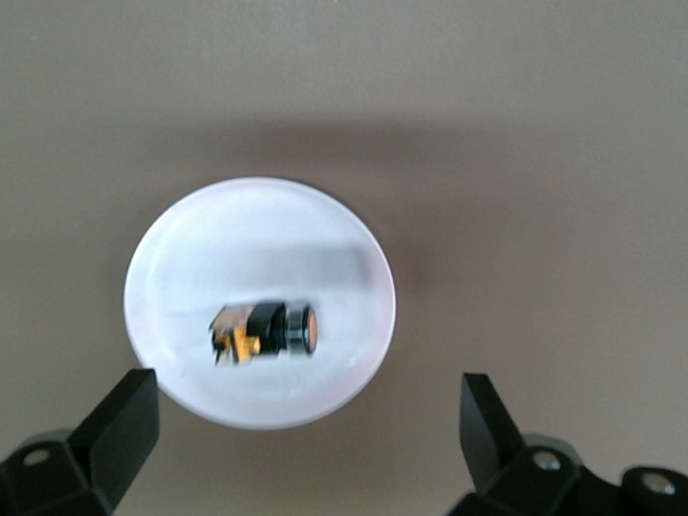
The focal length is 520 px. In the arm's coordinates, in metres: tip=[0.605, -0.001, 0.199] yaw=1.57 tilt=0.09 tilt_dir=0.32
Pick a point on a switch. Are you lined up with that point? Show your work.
Switch: at (266, 329)
Spot straight below the gripper: (320, 225)
Gap right in the picture ≈ -0.037 m
Gap up in the picture ≈ -0.061 m
Picture right, in the arm's axes = (cos(yaw), sin(yaw)) = (cos(1.57), sin(1.57)) = (0.001, 1.000)
Picture up, in the arm's axes = (-sin(yaw), cos(yaw)) = (-1.000, 0.001)
Move = gap right × picture right + gap up × picture up = -0.037 × (0.001, 1.000) + (-0.061) × (-1.000, 0.001) = (0.061, -0.037) m
New position = tip + move = (0.605, -0.001) + (0.061, -0.037) = (0.666, -0.038) m
Length of the move = √(0.061² + (-0.037)²) = 0.071 m
Lined up (within 0.02 m)? 0.071 ≥ 0.02, so no
